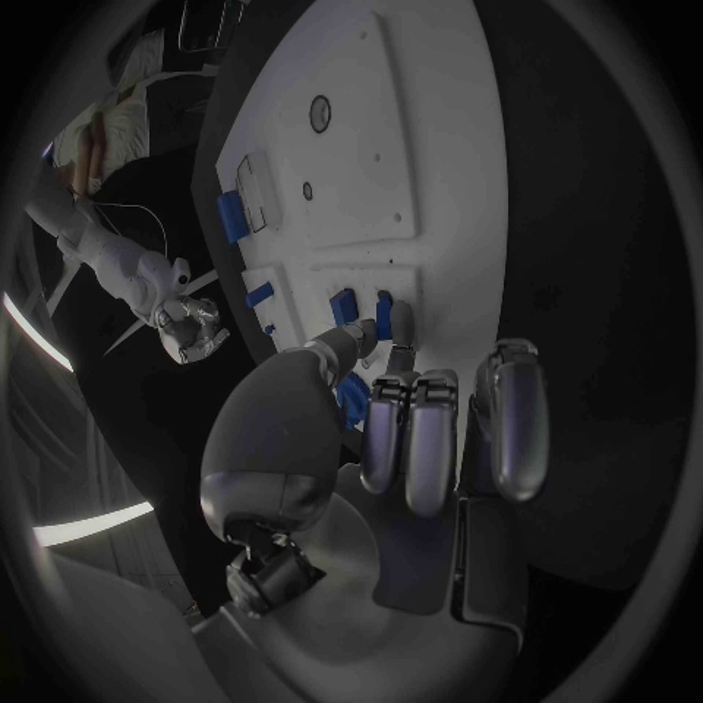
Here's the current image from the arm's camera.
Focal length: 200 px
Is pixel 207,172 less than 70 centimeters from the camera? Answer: yes
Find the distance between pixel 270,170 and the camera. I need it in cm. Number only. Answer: 16.6
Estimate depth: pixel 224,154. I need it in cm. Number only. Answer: 20.8
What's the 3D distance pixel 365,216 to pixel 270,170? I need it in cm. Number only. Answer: 13.5
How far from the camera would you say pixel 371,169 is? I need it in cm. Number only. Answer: 9.8
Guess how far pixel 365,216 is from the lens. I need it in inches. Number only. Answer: 4.6
